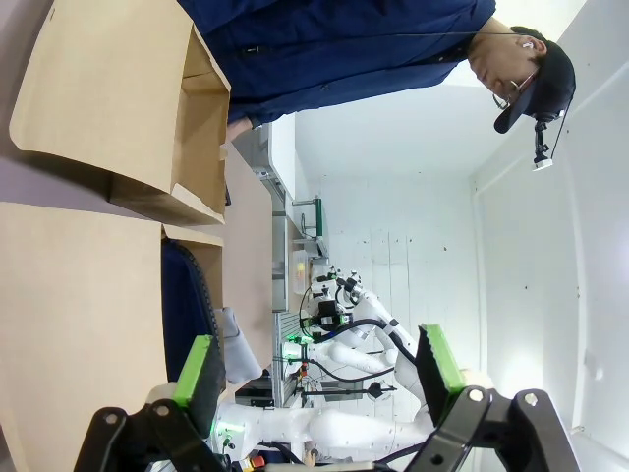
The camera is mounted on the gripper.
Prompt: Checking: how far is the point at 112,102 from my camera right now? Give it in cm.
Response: around 26.5 cm

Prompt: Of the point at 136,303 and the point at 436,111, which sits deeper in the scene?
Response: the point at 436,111

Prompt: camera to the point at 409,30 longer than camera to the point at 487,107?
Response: no

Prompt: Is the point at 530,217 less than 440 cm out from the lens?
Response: yes

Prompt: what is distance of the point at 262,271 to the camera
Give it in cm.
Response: around 108.4 cm

